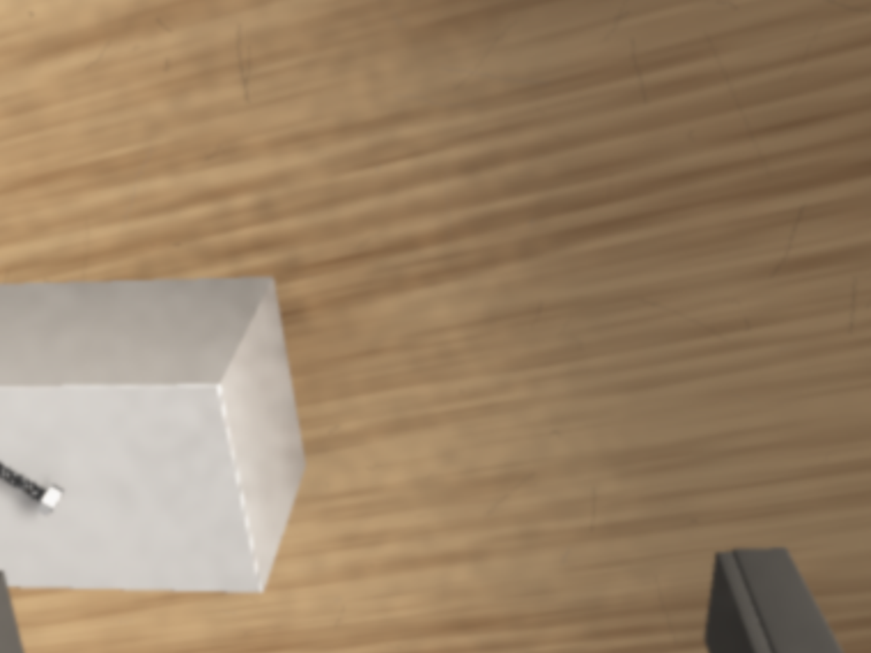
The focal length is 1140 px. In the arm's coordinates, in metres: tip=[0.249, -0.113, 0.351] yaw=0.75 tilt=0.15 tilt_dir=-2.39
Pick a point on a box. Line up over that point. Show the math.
Box: pixel (113, 431)
Where the gripper would land: (494, 25)
Error right in the picture ≈ -0.122 m
Error up in the picture ≈ -0.118 m
Picture right, in the arm's axes = (cos(yaw), sin(yaw)) = (cos(0.75), sin(0.75)) = (0.732, 0.682)
Picture up, in the arm's axes = (-sin(yaw), cos(yaw)) = (-0.682, 0.732)
Move = error right × picture right + error up × picture up = -0.122 × (0.732, 0.682) + (-0.118) × (-0.682, 0.732) = (-0.009, -0.170) m
Target = tip + move = (0.249, -0.113) + (-0.009, -0.170) = (0.240, -0.283) m
Length of the move = √((-0.009)² + (-0.170)²) = 0.170 m
Lined up before the move (within 0.02 m)? 0.170 ≥ 0.02, so no
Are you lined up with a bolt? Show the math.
Bolt: pixel (28, 486)
Where the gripper would land: (494, 25)
Error right in the picture ≈ -0.154 m
Error up in the picture ≈ -0.138 m
Picture right, in the arm's axes = (cos(yaw), sin(yaw)) = (cos(0.75), sin(0.75)) = (0.732, 0.682)
Picture up, in the arm's axes = (-sin(yaw), cos(yaw)) = (-0.682, 0.732)
Move = error right × picture right + error up × picture up = -0.154 × (0.732, 0.682) + (-0.138) × (-0.682, 0.732) = (-0.019, -0.206) m
Target = tip + move = (0.249, -0.113) + (-0.019, -0.206) = (0.230, -0.319) m
Length of the move = √((-0.019)² + (-0.206)²) = 0.207 m
Lined up (within 0.02 m)? 0.207 ≥ 0.02, so no
